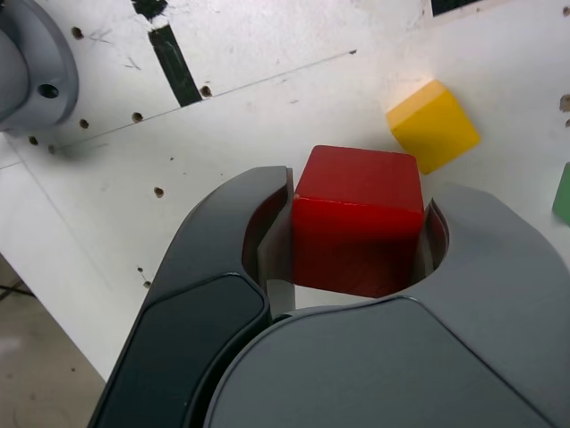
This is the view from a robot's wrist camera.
So how far away from us is the point at (148, 331) in this picture, in inches?
Answer:
~2.6in.
How far back from the lens is the point at (142, 247), in inches?
Answer:
~13.5in.
Let me check the distance from the point at (148, 331) to the point at (415, 59). I need it in inches.
Answer:
~9.1in.
Work out how far the point at (221, 252) is from the camera's viewpoint. I need it in inches.
Answer:
~3.3in.
How far is the point at (141, 243) from me, looking through this camera, in inches?
Answer:
~13.4in.
How long would a straight line from the point at (497, 54) to the point at (141, 243) be, in inches?
Answer:
~12.9in.
